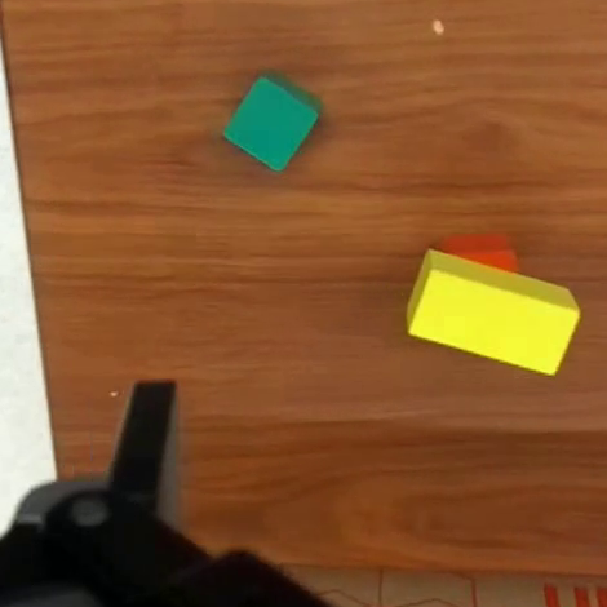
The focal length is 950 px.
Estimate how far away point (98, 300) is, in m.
0.467
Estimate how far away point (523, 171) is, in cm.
41.6
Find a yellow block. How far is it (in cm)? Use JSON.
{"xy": [488, 310], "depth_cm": 37.4}
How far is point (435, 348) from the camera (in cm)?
44.9
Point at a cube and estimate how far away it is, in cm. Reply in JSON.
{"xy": [275, 116], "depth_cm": 39.4}
